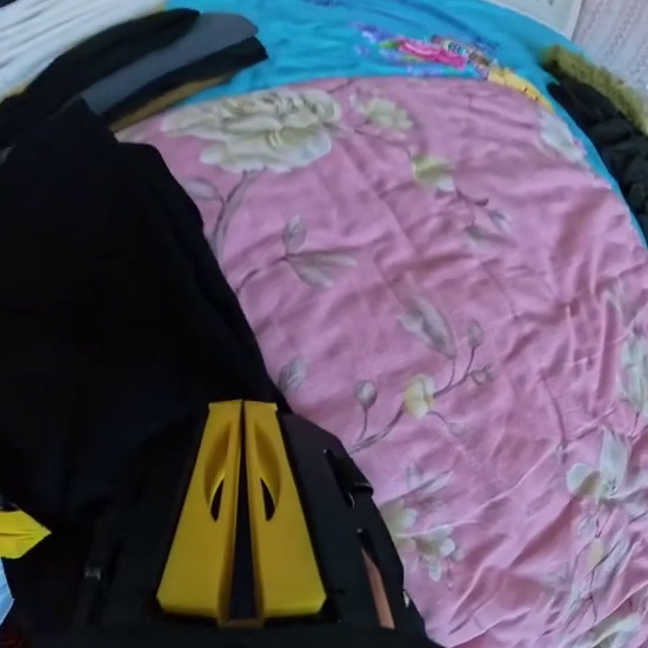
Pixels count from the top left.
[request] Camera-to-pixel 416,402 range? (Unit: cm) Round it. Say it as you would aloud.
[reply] Twenty-five centimetres
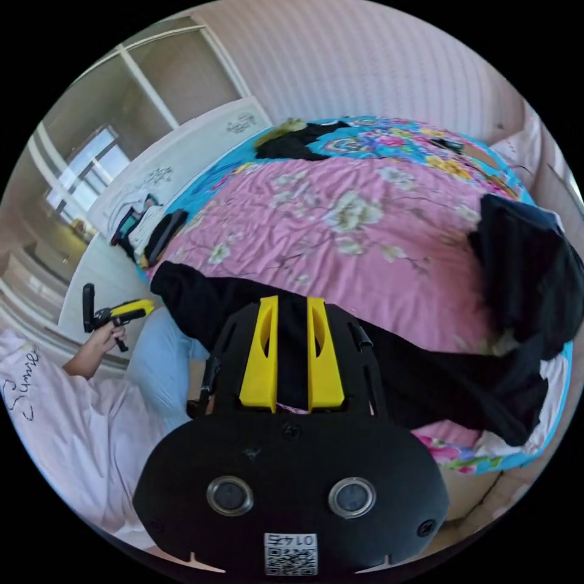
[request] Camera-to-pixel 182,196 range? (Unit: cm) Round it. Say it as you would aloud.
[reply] One hundred twelve centimetres
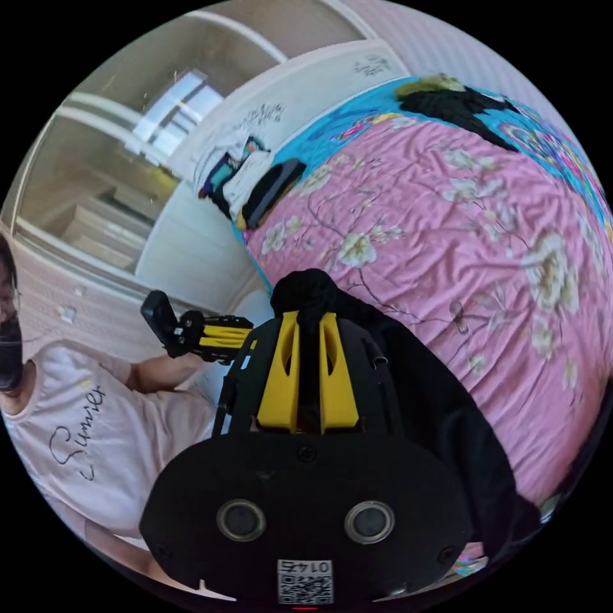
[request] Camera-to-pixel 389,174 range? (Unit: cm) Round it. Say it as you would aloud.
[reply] Forty centimetres
